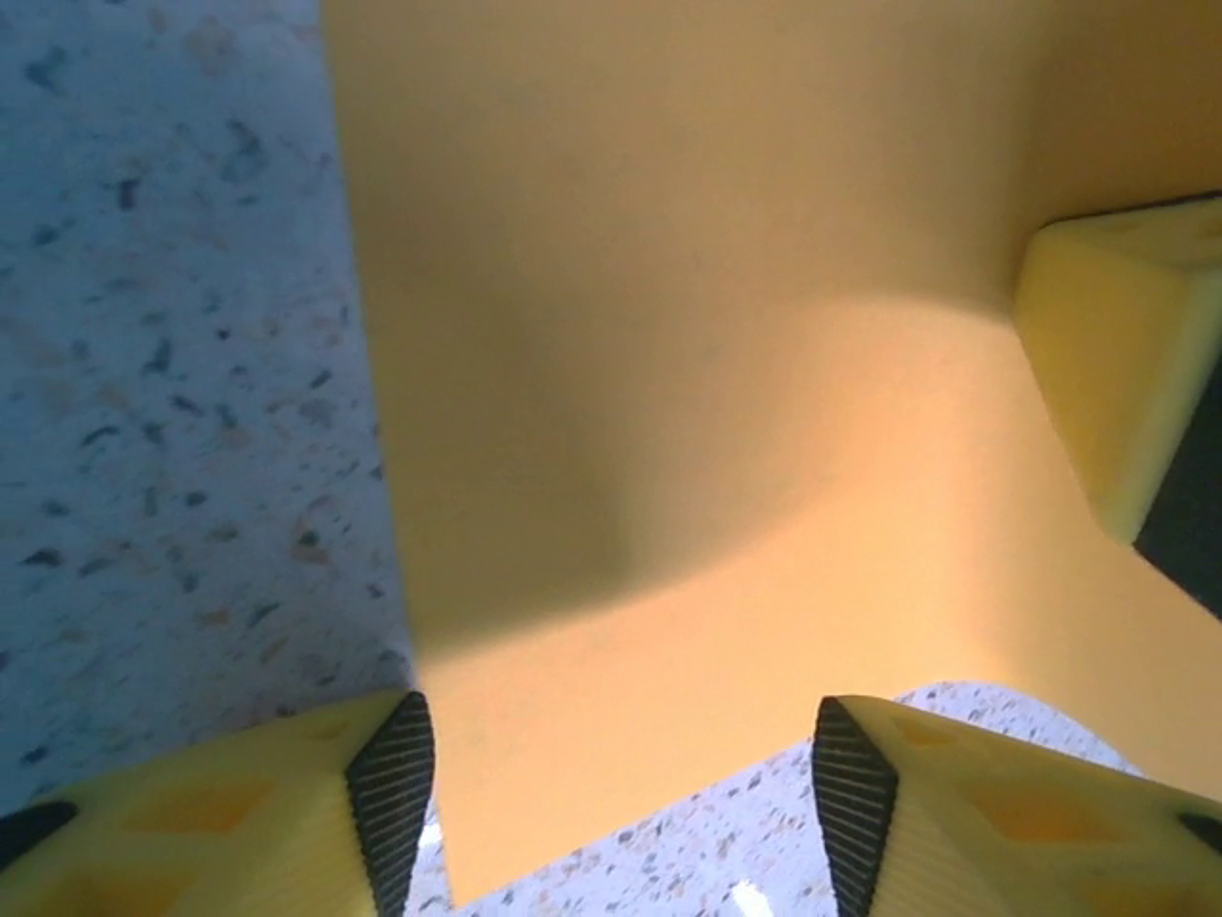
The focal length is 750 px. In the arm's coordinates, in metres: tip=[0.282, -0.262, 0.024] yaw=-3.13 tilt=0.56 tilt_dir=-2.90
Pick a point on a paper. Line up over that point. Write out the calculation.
Paper: at (669, 383)
Going straight down, the gripper lands at: (569, 672)
Offset right in the image ≈ 0.015 m
Offset up in the image ≈ 0.040 m
Image right, in the arm's axes = (cos(yaw), sin(yaw)) = (cos(-3.13), sin(-3.13)) = (-1.000, -0.012)
Image up, in the arm's axes = (-sin(yaw), cos(yaw)) = (0.012, -1.000)
Move = offset right × image right + offset up × image up = 0.015 × (-1.000, -0.012) + 0.040 × (0.012, -1.000) = (-0.015, -0.040) m
Goal = tip + move = (0.282, -0.262) + (-0.015, -0.040) = (0.267, -0.302) m
Distance to move = √((-0.015)² + (-0.040)²) = 0.043 m
Lined up before moving (within 0.02 m)? 0.043 ≥ 0.02, so no
